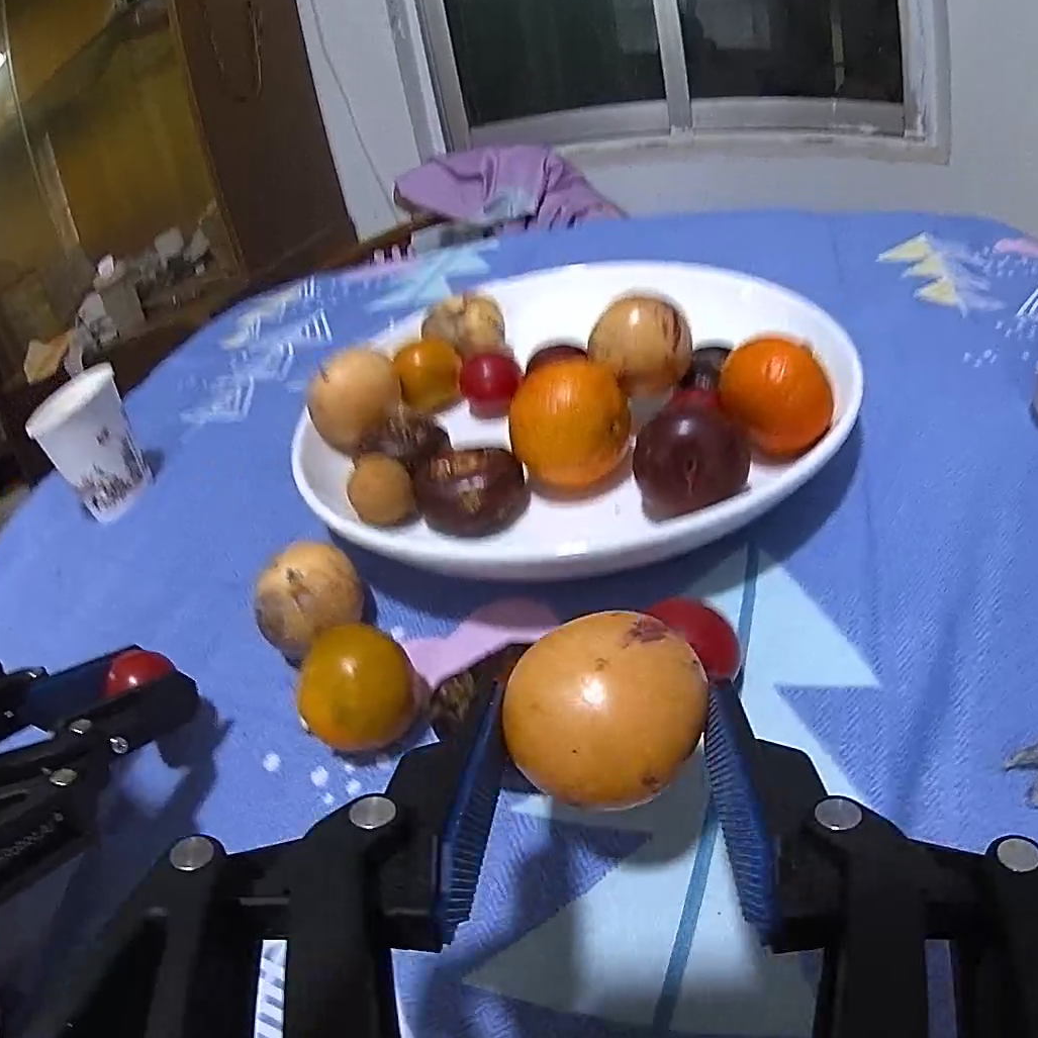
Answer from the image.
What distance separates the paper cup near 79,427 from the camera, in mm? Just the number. 268
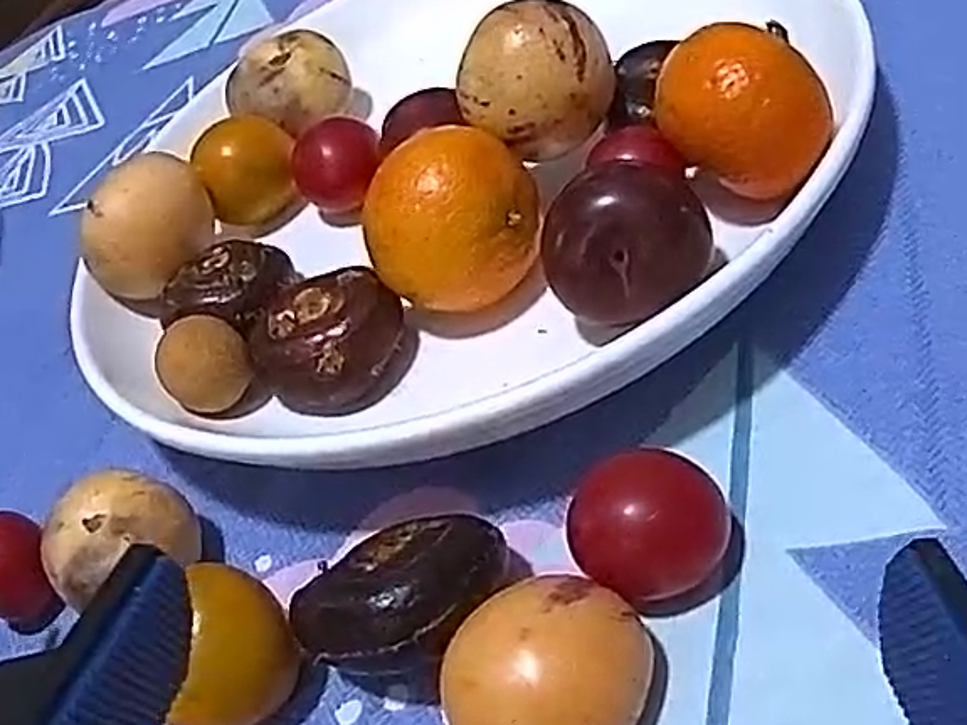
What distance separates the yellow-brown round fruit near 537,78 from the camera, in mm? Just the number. 265
